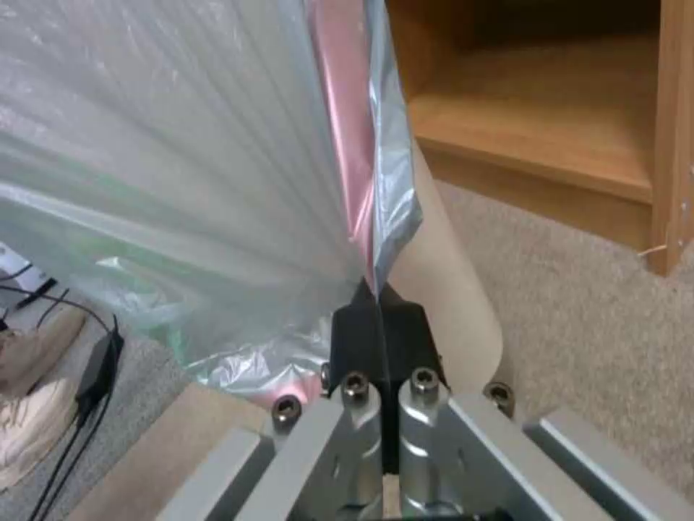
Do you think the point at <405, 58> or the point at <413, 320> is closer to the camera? It looks like the point at <413, 320> is nearer.
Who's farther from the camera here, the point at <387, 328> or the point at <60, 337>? The point at <60, 337> is the more distant one.
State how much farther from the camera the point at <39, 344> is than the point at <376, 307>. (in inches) Depth difference is 31.2 inches.
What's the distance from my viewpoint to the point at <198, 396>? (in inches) Roughly 21.5 inches from the viewpoint.
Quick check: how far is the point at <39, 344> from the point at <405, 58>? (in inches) approx 41.7 inches
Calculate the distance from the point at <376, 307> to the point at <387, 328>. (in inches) Close to 0.4 inches.
